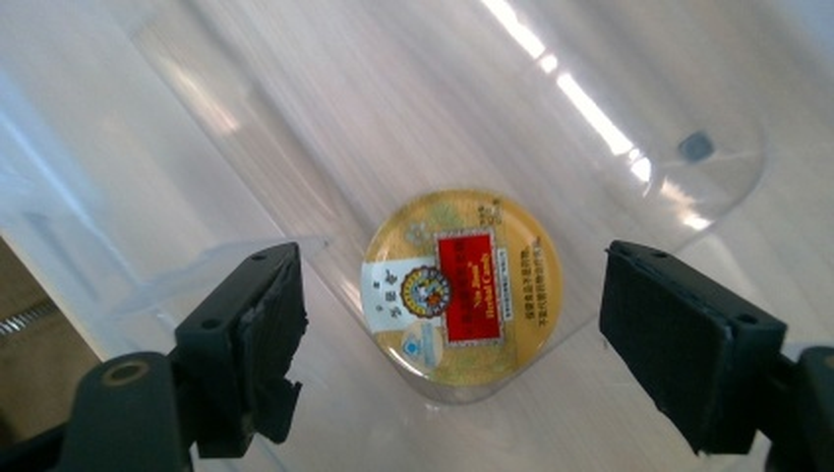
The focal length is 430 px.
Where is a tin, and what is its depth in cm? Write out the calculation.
Position in the image: (463, 286)
Edge pixels: (362, 288), (561, 288)
Apparent span = 561 - 362 = 199 px
Physical span: about 6.8 cm
Depth = focal length * physical span / apparent span = 430 * 6.8 / 199 = 14.7 cm
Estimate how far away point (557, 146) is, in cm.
16.8
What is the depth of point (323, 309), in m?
0.18
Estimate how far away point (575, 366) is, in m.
0.17
